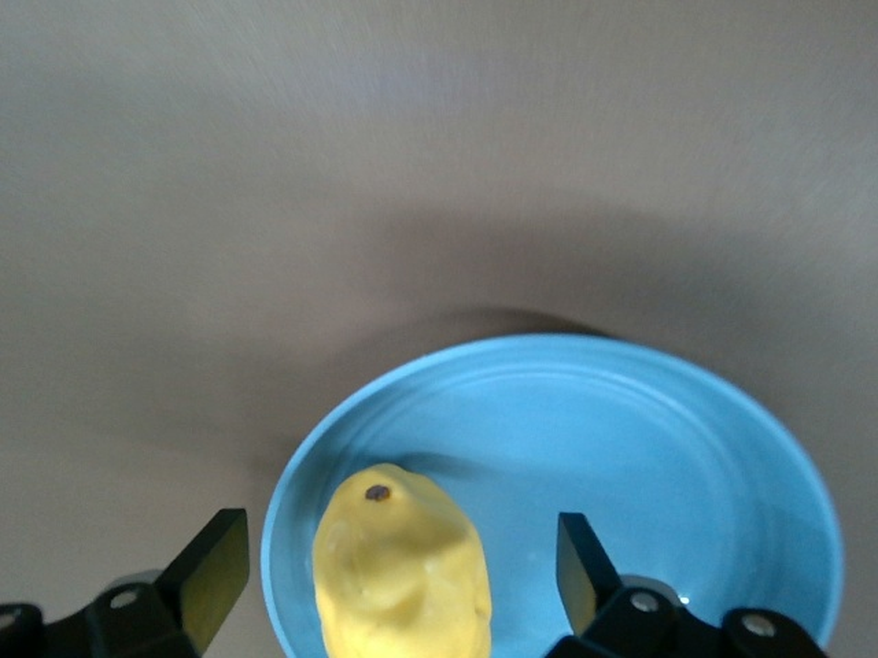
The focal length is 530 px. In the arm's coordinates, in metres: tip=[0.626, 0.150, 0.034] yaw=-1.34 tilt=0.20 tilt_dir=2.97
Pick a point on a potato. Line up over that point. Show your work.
Potato: at (404, 565)
Where the gripper would land: (407, 524)
Gap right in the picture ~ 0.002 m
Gap up in the picture ~ -0.001 m
Picture right, in the arm's axes = (cos(yaw), sin(yaw)) = (cos(-1.34), sin(-1.34)) = (0.229, -0.973)
Picture up, in the arm's axes = (-sin(yaw), cos(yaw)) = (0.973, 0.229)
Move = gap right * picture right + gap up * picture up = 0.002 * (0.229, -0.973) + (-0.001) * (0.973, 0.229) = (-0.001, -0.002) m
New position = tip + move = (0.626, 0.150) + (-0.001, -0.002) = (0.625, 0.148) m
Distance to move = sqrt((-0.001)**2 + (-0.002)**2) = 0.002 m
Lined up to begin with (within 0.02 m)? 0.002 < 0.02, so yes
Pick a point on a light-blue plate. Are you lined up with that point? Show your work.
Light-blue plate: at (659, 453)
Where the gripper would land: (407, 524)
Gap right in the picture ~ 0.085 m
Gap up in the picture ~ 0.009 m
Picture right, in the arm's axes = (cos(yaw), sin(yaw)) = (cos(-1.34), sin(-1.34)) = (0.229, -0.973)
Picture up, in the arm's axes = (-sin(yaw), cos(yaw)) = (0.973, 0.229)
Move = gap right * picture right + gap up * picture up = 0.085 * (0.229, -0.973) + 0.009 * (0.973, 0.229) = (0.028, -0.081) m
New position = tip + move = (0.626, 0.150) + (0.028, -0.081) = (0.654, 0.069) m
Distance to move = sqrt(0.028**2 + (-0.081)**2) = 0.086 m
Lined up (within 0.02 m)? 0.086 >= 0.02, so no
